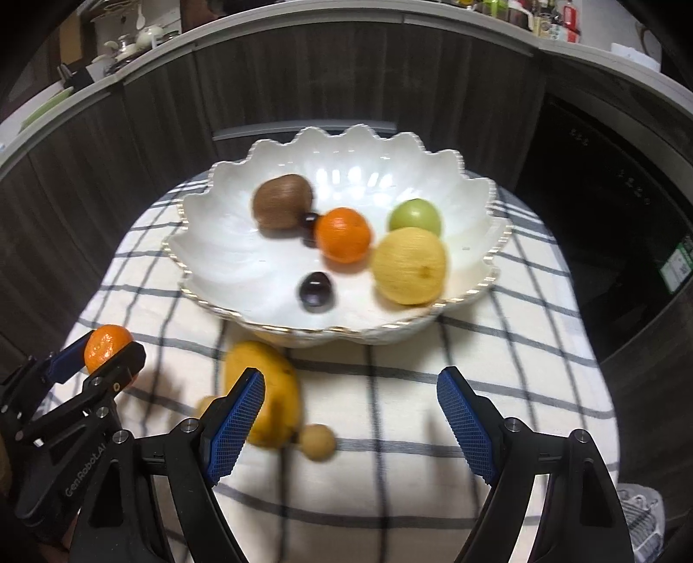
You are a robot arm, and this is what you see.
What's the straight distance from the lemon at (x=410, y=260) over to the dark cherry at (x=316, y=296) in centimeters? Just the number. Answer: 7.0
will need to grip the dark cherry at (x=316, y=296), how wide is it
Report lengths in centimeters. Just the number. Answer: 2.5
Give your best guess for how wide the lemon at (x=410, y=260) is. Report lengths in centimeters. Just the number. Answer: 5.0
